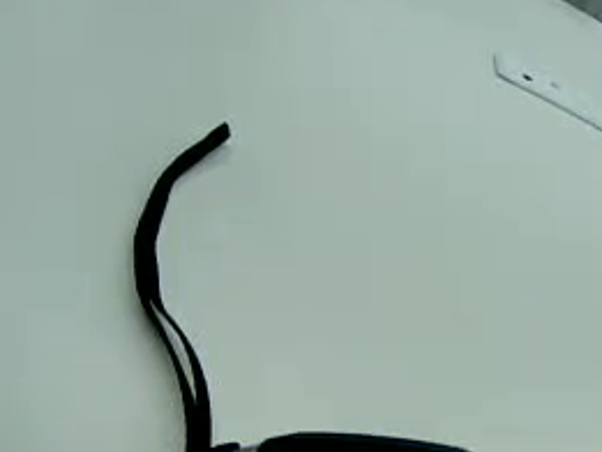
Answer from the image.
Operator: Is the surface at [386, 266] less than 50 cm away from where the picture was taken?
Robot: yes
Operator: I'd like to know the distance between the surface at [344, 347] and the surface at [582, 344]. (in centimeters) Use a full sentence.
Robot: The direct distance between the surface at [344, 347] and the surface at [582, 344] works out to 11.7 cm.
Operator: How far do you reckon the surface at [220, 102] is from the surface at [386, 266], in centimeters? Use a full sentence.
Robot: A string stretched from the surface at [220, 102] to the surface at [386, 266] would measure 13.2 cm.
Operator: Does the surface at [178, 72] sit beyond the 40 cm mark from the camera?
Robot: no
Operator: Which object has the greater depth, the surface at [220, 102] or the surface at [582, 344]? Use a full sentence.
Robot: Of the surface at [220, 102] and the surface at [582, 344], the camera is farther from the surface at [220, 102].
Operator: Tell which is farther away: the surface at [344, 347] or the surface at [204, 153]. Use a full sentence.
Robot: Given the surface at [344, 347] and the surface at [204, 153], the farther one from the lens is the surface at [204, 153].
